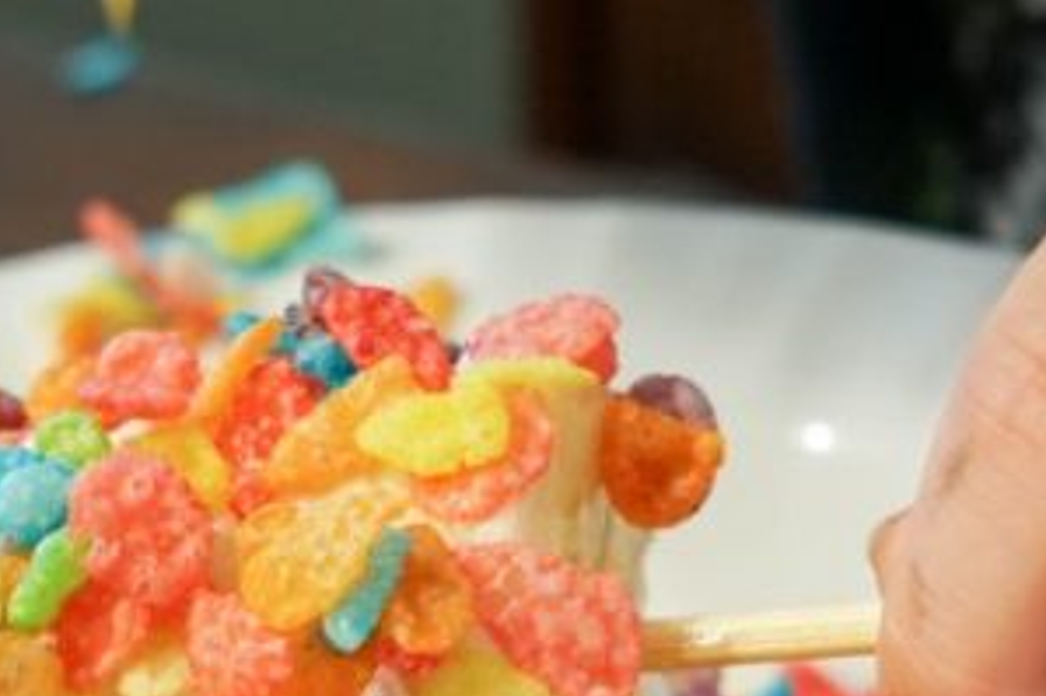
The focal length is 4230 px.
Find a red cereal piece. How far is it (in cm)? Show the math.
Position in the image: (557, 624)
Edge pixels: (463, 550), (634, 687)
Size in the image = √((634 - 463)² + (687 - 550)²) = 219 px
True size ≈ 1.1 cm
Depth = focal length · true size / size in the image = 4230 · 1.1 / 219 = 21.2 cm
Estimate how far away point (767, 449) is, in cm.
28.8
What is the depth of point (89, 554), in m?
0.22
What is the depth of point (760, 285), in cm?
30.0
